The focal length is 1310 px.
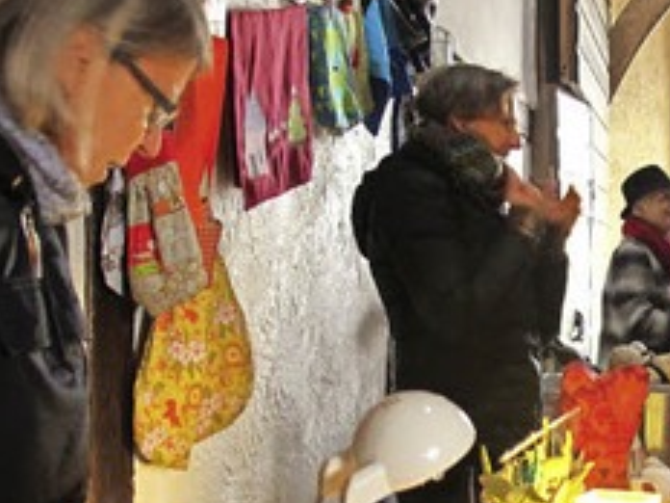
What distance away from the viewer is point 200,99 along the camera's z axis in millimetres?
2365

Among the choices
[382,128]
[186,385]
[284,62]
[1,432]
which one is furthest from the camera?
[382,128]

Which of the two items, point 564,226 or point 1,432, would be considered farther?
point 564,226

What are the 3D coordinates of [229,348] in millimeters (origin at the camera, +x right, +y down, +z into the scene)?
(-183, 173, 2391)

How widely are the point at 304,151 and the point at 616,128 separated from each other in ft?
20.6

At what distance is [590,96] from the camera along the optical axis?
6.93 meters

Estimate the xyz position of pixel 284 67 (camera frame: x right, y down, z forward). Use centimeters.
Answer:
(-10, -39, 288)

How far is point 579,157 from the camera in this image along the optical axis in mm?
6700

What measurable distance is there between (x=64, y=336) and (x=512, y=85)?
6.41 ft

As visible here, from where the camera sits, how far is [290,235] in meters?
3.12

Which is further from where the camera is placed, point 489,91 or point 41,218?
point 489,91

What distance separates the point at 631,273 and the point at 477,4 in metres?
1.19

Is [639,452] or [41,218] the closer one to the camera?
[41,218]

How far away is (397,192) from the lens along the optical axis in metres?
2.99

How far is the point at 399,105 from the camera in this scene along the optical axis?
4097 millimetres

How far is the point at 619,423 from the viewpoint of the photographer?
232cm

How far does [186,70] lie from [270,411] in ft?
5.72

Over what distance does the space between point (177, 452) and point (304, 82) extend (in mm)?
1026

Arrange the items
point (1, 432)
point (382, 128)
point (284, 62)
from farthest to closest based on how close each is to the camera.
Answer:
point (382, 128)
point (284, 62)
point (1, 432)

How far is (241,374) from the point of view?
2386 millimetres

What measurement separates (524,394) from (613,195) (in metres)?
6.34

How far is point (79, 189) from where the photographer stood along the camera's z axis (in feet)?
4.44

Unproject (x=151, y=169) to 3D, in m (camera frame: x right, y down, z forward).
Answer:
(-0.28, -0.13, 2.17)
